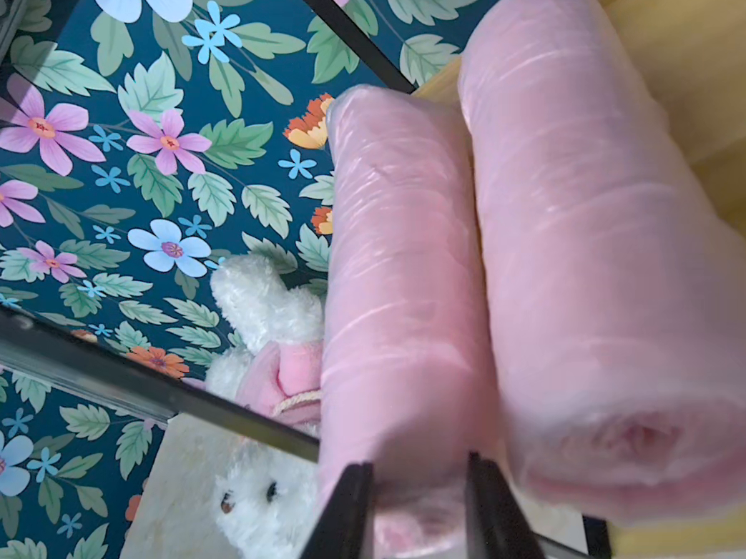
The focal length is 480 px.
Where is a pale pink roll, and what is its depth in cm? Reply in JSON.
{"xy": [409, 395], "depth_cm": 10.3}
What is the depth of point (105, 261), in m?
0.559
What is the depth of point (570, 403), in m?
0.073
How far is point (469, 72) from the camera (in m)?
0.155
